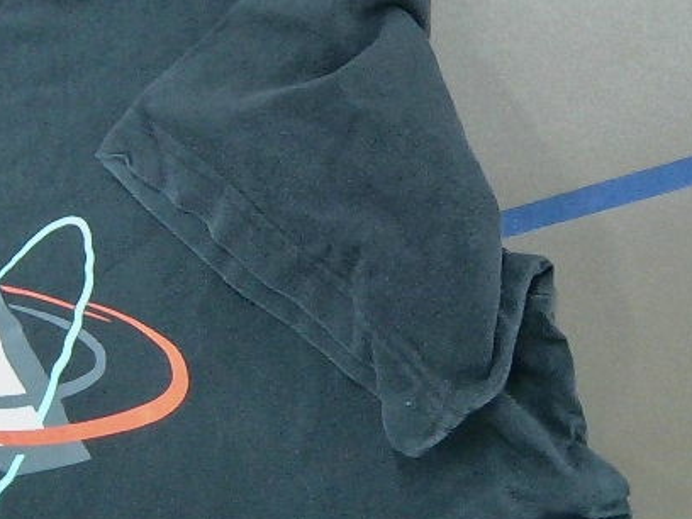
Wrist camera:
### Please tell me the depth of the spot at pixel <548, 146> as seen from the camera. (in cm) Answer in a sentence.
The spot at pixel <548, 146> appears at a camera distance of 28.3 centimeters.

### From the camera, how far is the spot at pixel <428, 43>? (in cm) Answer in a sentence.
From the lens, the spot at pixel <428, 43> is about 28.9 centimeters away.

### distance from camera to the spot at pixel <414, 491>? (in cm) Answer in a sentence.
Relative to the camera, the spot at pixel <414, 491> sits at a depth of 28.1 centimeters.

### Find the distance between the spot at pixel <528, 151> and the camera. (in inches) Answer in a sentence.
From the lens, the spot at pixel <528, 151> is about 11.3 inches away.

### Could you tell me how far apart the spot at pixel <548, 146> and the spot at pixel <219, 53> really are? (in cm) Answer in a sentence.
The Euclidean distance from the spot at pixel <548, 146> to the spot at pixel <219, 53> measures 13.6 centimeters.

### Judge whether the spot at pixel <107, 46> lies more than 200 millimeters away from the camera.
Yes.

